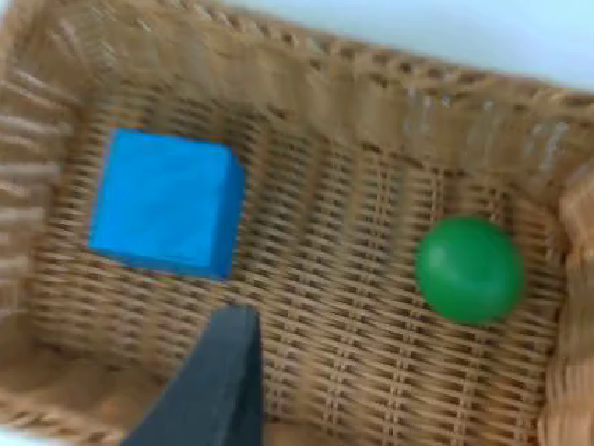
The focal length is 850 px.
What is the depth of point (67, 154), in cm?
40.0
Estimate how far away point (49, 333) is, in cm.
38.3
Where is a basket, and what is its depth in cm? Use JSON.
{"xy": [362, 141], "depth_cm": 38.9}
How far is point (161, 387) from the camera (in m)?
0.364
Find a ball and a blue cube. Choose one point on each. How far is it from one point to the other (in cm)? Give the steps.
Ball: pixel (471, 274), depth ≈ 34.2 cm
Blue cube: pixel (169, 197), depth ≈ 33.2 cm
Difference across the image ≈ 12.4 cm
Depth difference = 34.2 - 33.2 = 1.0 cm
Distance = sqrt(difference across the image^2 + depth difference^2) = sqrt(12.4^2 + 1.0^2) = 12.4 cm
